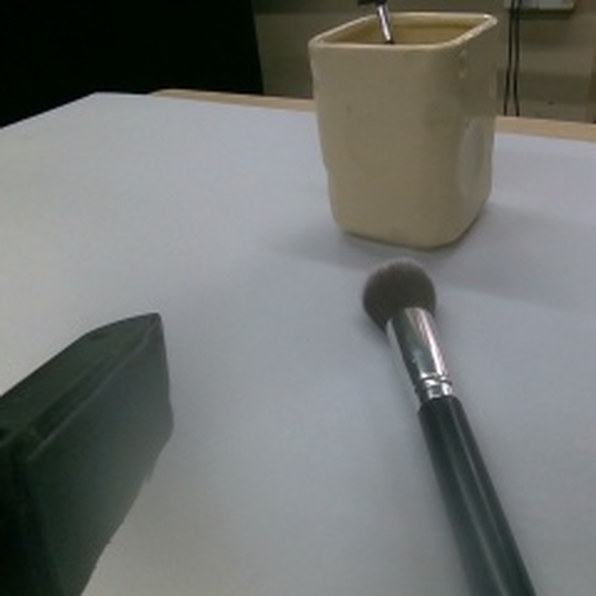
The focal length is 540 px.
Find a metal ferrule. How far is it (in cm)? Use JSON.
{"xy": [408, 329], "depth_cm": 22.6}
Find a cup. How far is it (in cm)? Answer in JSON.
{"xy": [403, 93], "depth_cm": 24.9}
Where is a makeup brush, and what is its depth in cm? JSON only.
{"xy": [398, 289], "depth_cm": 24.0}
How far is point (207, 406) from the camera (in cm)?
22.3
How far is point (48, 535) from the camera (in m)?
0.061
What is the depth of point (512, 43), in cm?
139.8
